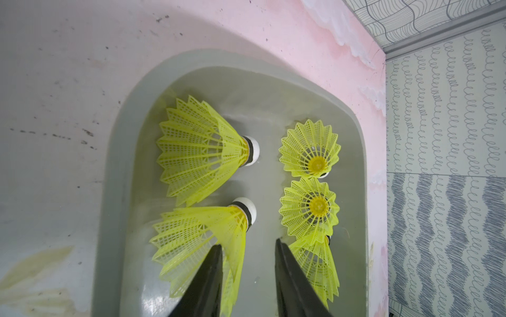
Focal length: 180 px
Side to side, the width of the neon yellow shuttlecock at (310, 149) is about 6 centimeters.
